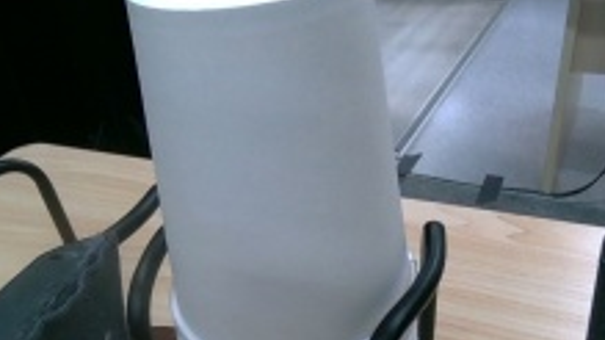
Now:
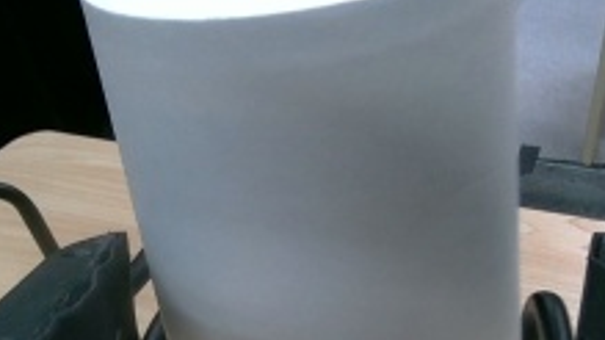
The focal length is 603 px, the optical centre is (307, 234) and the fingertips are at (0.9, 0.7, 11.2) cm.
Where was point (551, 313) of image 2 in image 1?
[434, 230]
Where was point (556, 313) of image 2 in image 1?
[436, 233]
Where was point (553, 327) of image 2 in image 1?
[432, 240]
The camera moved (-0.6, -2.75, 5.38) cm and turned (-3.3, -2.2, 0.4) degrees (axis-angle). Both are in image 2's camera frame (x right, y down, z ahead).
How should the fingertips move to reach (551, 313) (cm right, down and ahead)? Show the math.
Same point in image 1: (434, 230)
Lens distortion: small
With the camera's turn undone = (434, 230) rotated by (3.3, 2.2, -0.4) degrees = (459, 194)
Disparity in y = 194 − 313 = -119 px
Pixels from centre = 194 − 234 = -40 px
Depth = (focal length × move down − pixels from centre × move ahead) / disparity = (603 × (-2.75) − (-40) × 5.38) / (-119) = (-1658.25 − (-215.2)) / (-119) = -1443.05 / (-119) = 12.1 cm
Right of the camera = (x − centre x) × depth / focal length = (551 − 307) × 12.1 / 603 = 4.9 cm
Down from the camera = (y − centre y) × depth / focal length = (313 − 234) × 12.1 / 603 = 1.6 cm
From the fingertips = (right, down, depth) − fingertips = (4.9, 1.6, 12.1) − (0.9, 0.7, 11.2) = (4.0, 0.9, 0.9) cm
Would closing now pinch that exact spot? maybe
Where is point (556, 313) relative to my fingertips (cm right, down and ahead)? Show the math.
Same point in image 1: (436, 233)
Lens distortion: small
With the camera's turn undone = (436, 233) rotated by (3.3, 2.2, -0.4) degrees = (461, 197)
Disparity in y = 197 − 313 = -116 px
Pixels from centre = 197 − 234 = -37 px
Depth = (focal length × move down − pixels from centre × move ahead) / disparity = (603 × (-2.75) − (-37) × 5.38) / (-116) = (-1658.25 − (-199.06)) / (-116) = -1459.19 / (-116) = 12.6 cm
Right of the camera = (x − centre x) × depth / focal length = (556 − 307) × 12.6 / 603 = 5.2 cm
Down from the camera = (y − centre y) × depth / focal length = (313 − 234) × 12.6 / 603 = 1.7 cm
From the fingertips = (right, down, depth) − fingertips = (5.2, 1.7, 12.6) − (0.9, 0.7, 11.2) = (4.3, 1.0, 1.4) cm
Would closing now pinch that exact spot? maybe
